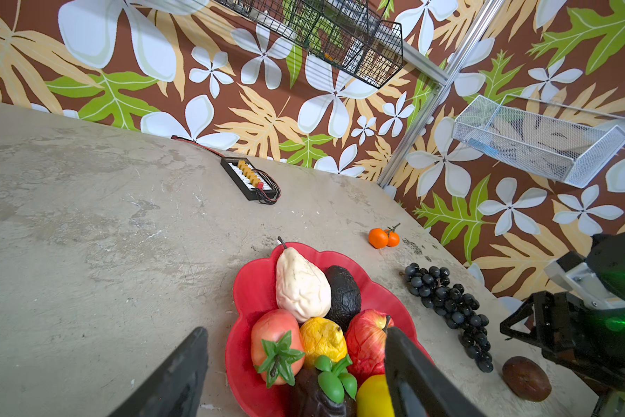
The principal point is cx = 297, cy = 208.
Express the apple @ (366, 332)'s location in a fingertip-centered frame whose axes match the camera (x forward, y right, z down). Units: inches.
Answer: (6.5, 3.1, 3.0)
